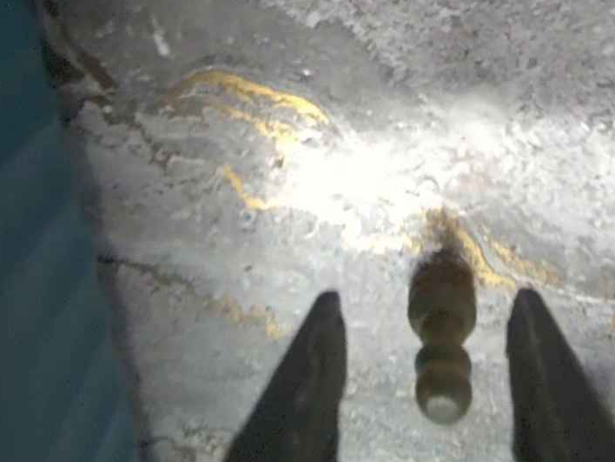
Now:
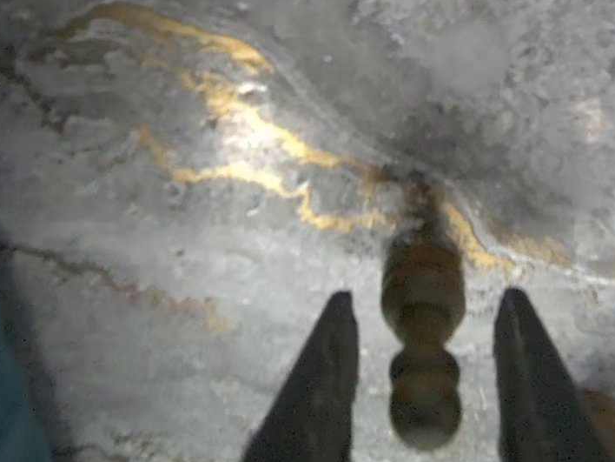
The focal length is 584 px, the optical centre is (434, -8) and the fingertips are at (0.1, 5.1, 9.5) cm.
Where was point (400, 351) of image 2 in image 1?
[423, 346]
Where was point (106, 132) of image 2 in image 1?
[199, 169]
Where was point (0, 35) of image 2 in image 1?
[126, 93]
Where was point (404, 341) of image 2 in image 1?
[426, 338]
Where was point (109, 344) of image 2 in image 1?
[187, 345]
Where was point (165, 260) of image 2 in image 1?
[236, 274]
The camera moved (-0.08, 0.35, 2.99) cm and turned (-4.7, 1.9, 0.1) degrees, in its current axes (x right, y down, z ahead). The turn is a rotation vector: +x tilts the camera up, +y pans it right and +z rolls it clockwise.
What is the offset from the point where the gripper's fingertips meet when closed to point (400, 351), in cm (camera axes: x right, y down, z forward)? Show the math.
Same point in image 1: (423, 346)
Lens distortion: small, but non-square pixels can throw off triangulation
Depth by eye ~ 9.0 cm
Right of the camera ~ -0.5 cm
Down from the camera ~ 5.2 cm
From the fingertips = (right, down, depth) - fingertips = (-0.5, 5.2, 9.0) - (0.1, 5.1, 9.5) = (-0.6, 0.1, -0.5) cm
Is that point where the fingertips would close? yes
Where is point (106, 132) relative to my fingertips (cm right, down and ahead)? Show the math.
Same point in image 1: (199, 169)
Lens distortion: small
Corrected for the turn = (199, 169) rotated by (4.7, -1.9, -0.1) degrees = (182, 120)
Parallax in x = 182 - 106 = 76 px
Pixels from centre = 182 - 434 = -252 px
Depth = (focal length * move right - pixels from centre * move ahead) / parallax = (584 * (-0.08) - (-252) * 2.99) / 76 = (-46.72 - (-753.48)) / 76 = 706.76 / 76 = 9.3 cm
Right of the camera = (x - centre x) * depth / focal length = (106 - 434) * 9.3 / 584 = -5.2 cm
Down from the camera = (y - centre y) * depth / focal length = (132 - (-8)) * 9.3 / 584 = 2.2 cm
From the fingertips = (right, down, depth) - fingertips = (-5.2, 2.2, 9.3) - (0.1, 5.1, 9.5) = (-5.3, -2.9, -0.2) cm
Is that point where the fingertips would close? no
